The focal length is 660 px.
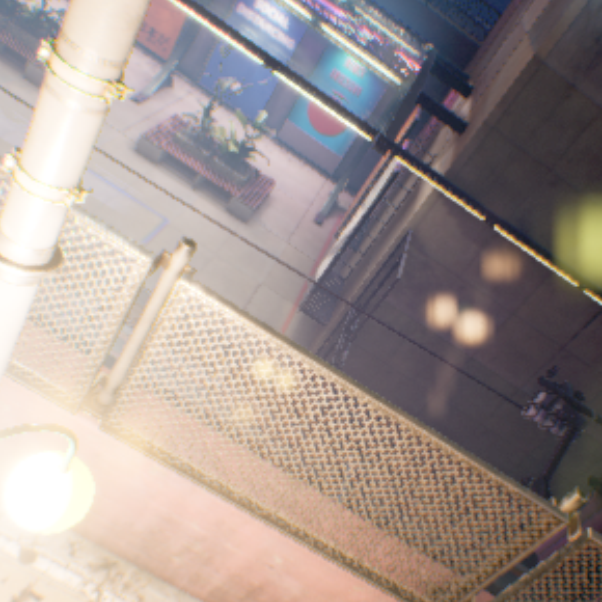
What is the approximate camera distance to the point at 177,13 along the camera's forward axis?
2568 cm

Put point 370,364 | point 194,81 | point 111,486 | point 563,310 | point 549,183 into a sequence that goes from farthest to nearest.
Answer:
point 194,81 → point 370,364 → point 563,310 → point 549,183 → point 111,486

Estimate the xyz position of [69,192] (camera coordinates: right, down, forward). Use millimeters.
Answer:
(-791, -367, 2420)

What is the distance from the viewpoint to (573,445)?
16297 mm

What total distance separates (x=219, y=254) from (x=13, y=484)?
17.1 metres

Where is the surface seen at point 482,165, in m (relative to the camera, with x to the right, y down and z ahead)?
(3.81, -2.76, 13.70)

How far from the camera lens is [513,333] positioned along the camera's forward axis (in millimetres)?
15269

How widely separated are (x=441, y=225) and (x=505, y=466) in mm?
7031

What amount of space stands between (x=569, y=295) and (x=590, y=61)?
4891 mm

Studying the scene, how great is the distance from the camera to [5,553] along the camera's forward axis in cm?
415

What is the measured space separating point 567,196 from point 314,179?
1412 cm

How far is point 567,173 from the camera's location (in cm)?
1334

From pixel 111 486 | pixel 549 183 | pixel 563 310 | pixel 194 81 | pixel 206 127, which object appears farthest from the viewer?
pixel 194 81

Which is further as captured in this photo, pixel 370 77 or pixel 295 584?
pixel 370 77

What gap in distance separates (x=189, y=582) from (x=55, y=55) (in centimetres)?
347

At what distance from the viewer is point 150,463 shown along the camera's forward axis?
3946mm

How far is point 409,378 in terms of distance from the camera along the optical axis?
1656cm

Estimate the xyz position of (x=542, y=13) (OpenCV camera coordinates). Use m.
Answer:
(5.33, -6.20, 14.60)

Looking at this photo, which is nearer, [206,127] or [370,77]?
[206,127]

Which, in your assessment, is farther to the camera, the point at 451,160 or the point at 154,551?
the point at 451,160

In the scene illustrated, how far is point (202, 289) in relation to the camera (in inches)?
127

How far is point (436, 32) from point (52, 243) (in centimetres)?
2385

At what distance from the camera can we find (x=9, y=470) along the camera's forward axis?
14.0ft
